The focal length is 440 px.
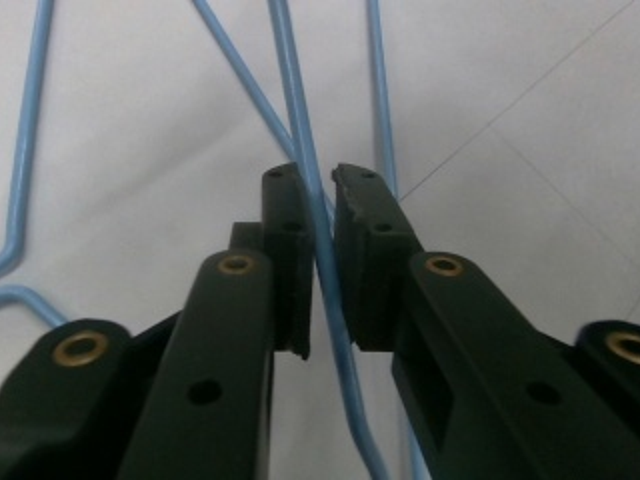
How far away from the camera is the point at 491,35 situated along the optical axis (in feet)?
0.725

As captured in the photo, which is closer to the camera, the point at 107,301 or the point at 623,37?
the point at 107,301

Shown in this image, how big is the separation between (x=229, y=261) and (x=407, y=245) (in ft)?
0.114

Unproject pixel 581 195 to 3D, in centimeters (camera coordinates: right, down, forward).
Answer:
(11.2, -1.9, 19.5)

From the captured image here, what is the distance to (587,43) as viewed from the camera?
0.236m

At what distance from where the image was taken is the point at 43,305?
0.122 metres

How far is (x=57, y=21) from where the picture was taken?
16.2 centimetres

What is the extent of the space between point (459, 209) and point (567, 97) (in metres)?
0.094

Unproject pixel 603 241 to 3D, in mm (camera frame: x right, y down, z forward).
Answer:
(117, 0, 188)

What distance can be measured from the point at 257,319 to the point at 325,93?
137 mm

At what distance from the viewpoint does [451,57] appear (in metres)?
0.208

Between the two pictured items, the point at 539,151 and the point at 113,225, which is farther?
the point at 539,151

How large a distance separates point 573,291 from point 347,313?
0.395ft

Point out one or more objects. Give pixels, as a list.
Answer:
- blue hanger wire (289,69)

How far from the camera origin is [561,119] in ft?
0.688

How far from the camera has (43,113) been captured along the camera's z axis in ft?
0.482

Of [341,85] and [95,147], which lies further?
[341,85]

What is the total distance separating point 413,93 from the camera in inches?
7.62
